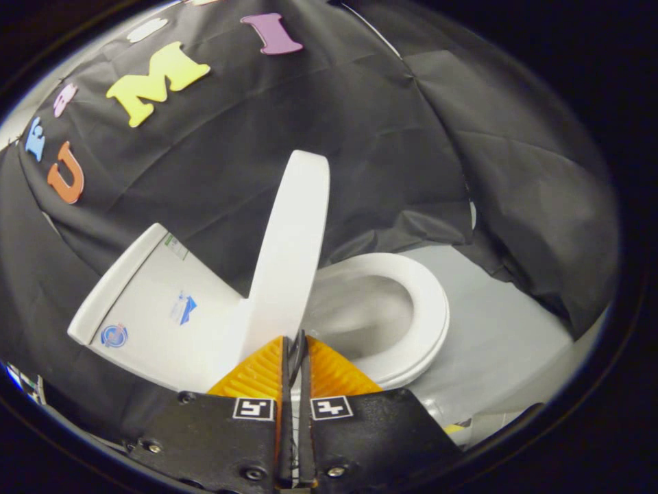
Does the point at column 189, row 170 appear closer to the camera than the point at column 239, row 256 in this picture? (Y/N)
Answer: Y
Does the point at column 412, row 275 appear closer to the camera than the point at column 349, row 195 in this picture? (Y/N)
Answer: Y
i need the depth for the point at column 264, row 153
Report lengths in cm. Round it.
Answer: about 75 cm
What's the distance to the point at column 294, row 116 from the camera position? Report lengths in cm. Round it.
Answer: about 67 cm
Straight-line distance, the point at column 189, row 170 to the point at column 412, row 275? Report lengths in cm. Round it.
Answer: about 88 cm
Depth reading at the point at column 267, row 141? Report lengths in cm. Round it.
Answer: about 72 cm
